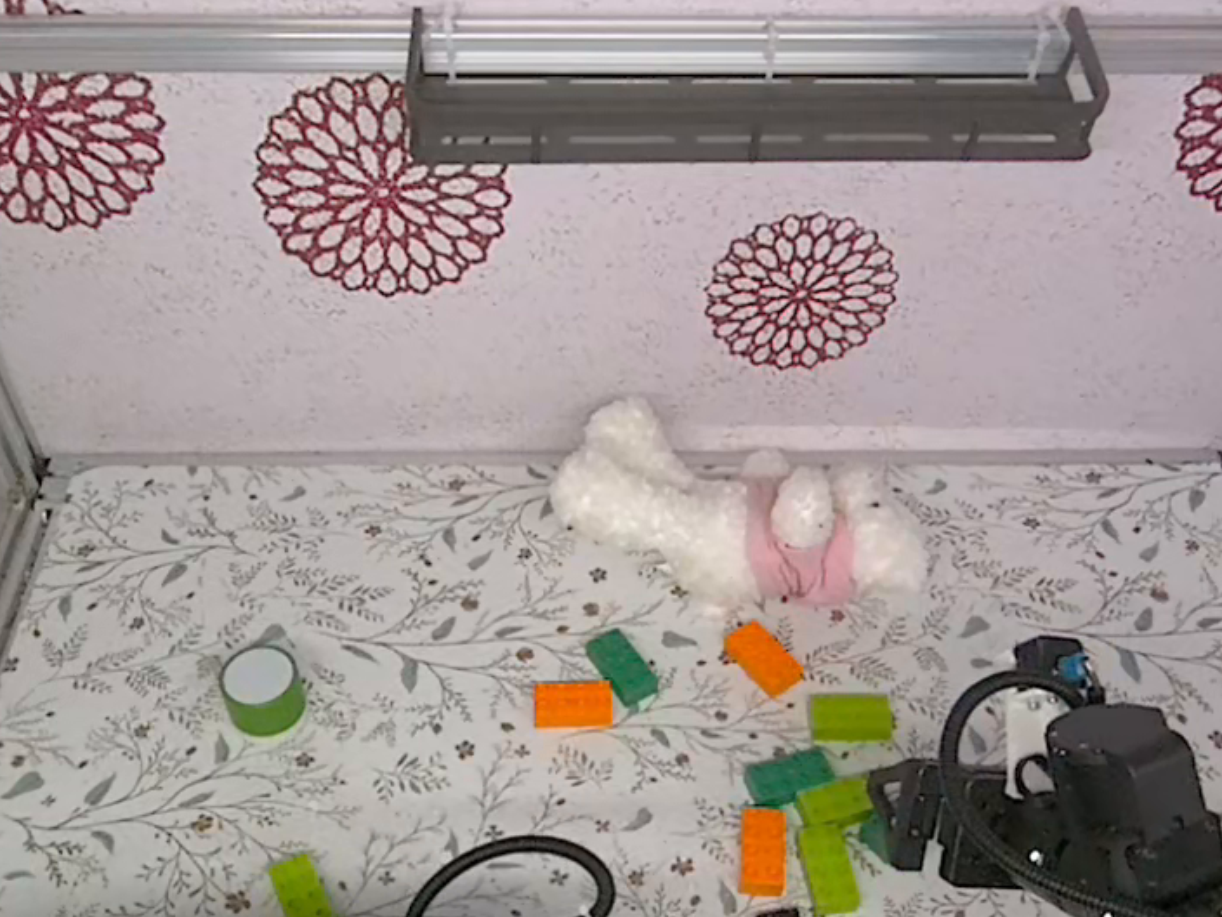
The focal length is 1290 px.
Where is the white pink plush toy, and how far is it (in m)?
(762, 532), 1.047 m
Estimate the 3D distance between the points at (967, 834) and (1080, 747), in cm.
12.3
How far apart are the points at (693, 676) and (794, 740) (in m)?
0.101
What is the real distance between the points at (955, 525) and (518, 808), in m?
0.495
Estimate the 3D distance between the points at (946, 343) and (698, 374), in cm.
22.8
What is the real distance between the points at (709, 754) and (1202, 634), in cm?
45.0
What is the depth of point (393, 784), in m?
1.014
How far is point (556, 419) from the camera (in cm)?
125.9
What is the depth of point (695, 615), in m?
1.119
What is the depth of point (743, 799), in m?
1.006
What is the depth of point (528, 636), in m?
1.110
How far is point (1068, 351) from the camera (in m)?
1.200
